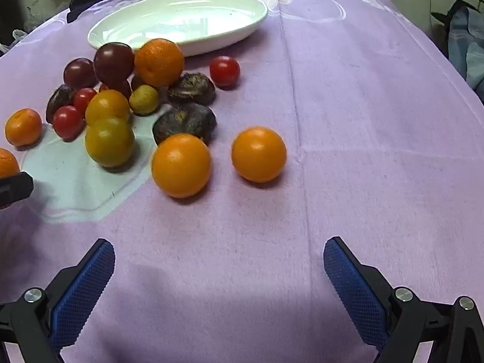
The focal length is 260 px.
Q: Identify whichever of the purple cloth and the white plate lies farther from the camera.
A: The white plate
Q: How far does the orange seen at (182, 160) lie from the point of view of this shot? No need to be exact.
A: 15 cm
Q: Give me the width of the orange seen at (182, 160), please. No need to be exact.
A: 4 cm
